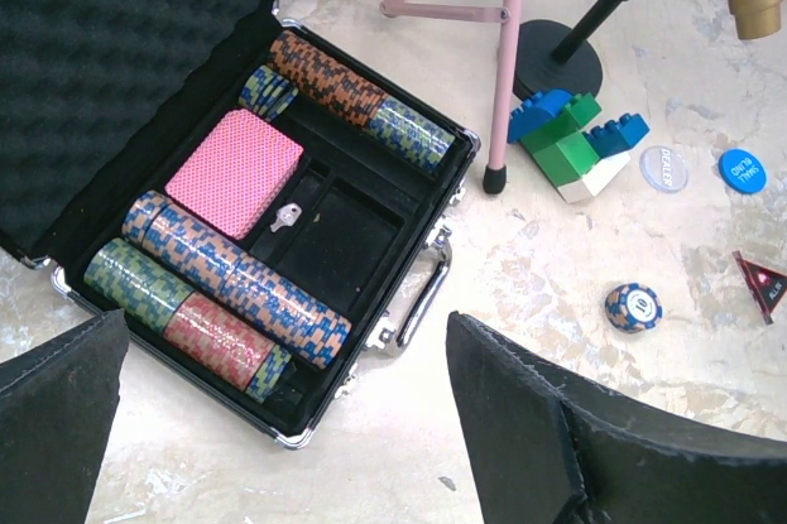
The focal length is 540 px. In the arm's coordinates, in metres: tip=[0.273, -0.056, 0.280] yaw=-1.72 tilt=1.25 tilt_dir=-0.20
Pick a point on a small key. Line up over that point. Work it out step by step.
Small key: at (289, 211)
Going straight down, the gripper lands at: (245, 406)
Offset right in the image ≈ 0.030 m
Offset up in the image ≈ 0.153 m
Image right, in the arm's axes = (cos(yaw), sin(yaw)) = (cos(-1.72), sin(-1.72)) = (-0.149, -0.989)
Image up, in the arm's axes = (-sin(yaw), cos(yaw)) = (0.989, -0.149)
Move = offset right × image right + offset up × image up = 0.030 × (-0.149, -0.989) + 0.153 × (0.989, -0.149) = (0.147, -0.052) m
Target = tip + move = (0.273, -0.056) + (0.147, -0.052) = (0.420, -0.108) m
Distance to move = √(0.147² + (-0.052)²) = 0.156 m
Lined up before the move (within 0.02 m)? 0.156 ≥ 0.02, so no
